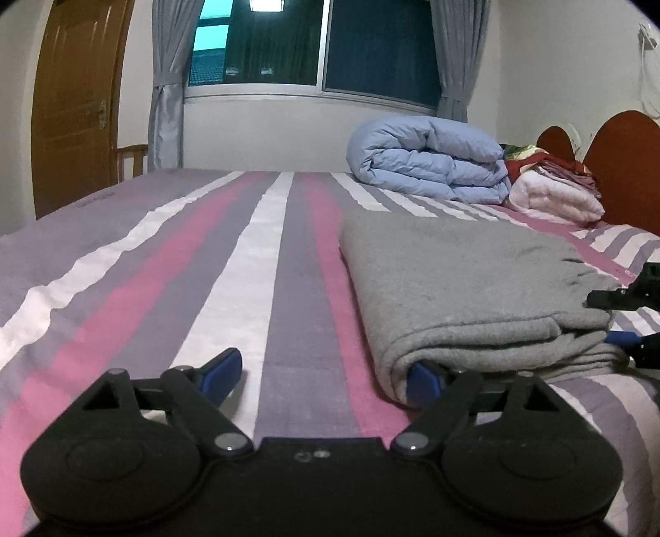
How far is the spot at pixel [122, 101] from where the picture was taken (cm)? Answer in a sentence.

The z-distance from the camera to the spot at pixel [122, 101] is 130.9 centimetres.

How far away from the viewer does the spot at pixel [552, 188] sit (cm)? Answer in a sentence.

The depth of the spot at pixel [552, 188] is 87.7 centimetres.

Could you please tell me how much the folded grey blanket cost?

Can't tell from the photo.

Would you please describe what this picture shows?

A robot gripper is in front of a bed with a striped cover, which holds a folded grey blanket and other bundled bedding, with a curtained window and a wooden door behind.

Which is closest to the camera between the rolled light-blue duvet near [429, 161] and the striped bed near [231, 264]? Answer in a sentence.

Out of the rolled light-blue duvet near [429, 161] and the striped bed near [231, 264], closest to the camera is the striped bed.

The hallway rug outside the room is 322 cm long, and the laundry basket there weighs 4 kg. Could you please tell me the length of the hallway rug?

322 cm

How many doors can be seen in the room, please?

There is one door in view.

